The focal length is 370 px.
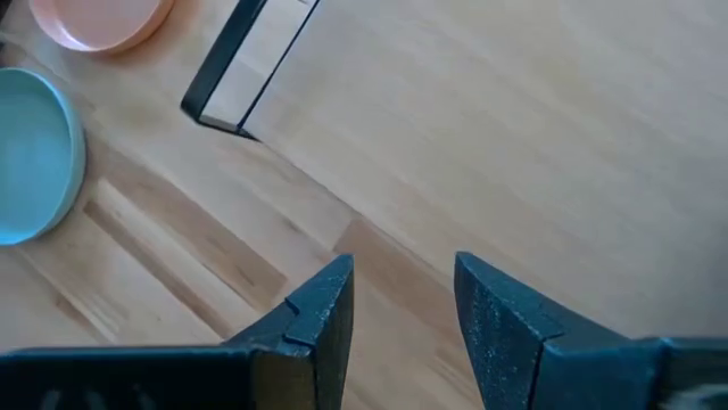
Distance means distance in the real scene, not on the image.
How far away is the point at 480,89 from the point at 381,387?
0.851 ft

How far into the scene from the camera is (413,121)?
0.157 metres

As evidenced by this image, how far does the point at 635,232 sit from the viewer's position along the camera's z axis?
135 mm

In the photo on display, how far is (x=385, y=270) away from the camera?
0.311 m

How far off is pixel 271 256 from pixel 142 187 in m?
0.159

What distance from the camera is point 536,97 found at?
0.476ft

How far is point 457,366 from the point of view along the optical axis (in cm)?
29.6

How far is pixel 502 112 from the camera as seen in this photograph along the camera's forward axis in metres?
0.148

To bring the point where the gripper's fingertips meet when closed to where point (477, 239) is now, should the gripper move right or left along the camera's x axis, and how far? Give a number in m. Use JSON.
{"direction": "right", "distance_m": 0.033}

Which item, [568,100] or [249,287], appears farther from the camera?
[249,287]

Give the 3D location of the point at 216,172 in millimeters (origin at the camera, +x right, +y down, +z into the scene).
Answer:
(-148, -32, 351)

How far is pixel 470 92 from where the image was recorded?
152mm

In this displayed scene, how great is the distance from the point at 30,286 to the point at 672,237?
1.861 ft

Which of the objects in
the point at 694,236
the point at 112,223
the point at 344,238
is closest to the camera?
the point at 694,236

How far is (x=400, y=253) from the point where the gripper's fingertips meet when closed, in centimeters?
20.0

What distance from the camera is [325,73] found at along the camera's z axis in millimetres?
167

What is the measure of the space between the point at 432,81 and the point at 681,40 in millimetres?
90

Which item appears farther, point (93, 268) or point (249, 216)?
point (93, 268)

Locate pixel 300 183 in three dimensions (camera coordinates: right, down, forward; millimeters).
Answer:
(-63, -19, 330)

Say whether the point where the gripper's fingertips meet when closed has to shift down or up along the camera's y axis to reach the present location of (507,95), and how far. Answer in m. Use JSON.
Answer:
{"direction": "up", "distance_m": 0.063}

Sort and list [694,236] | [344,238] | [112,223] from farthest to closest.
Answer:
1. [112,223]
2. [344,238]
3. [694,236]

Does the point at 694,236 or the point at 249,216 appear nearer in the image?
the point at 694,236

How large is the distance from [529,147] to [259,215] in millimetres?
257

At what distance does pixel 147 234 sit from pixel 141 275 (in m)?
0.042

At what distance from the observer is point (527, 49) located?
0.480ft

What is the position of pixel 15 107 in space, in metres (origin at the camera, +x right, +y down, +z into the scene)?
(-0.396, -0.109, 0.406)

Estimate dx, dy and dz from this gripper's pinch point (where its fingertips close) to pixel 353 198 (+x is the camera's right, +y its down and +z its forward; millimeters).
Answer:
(-18, -22, 54)
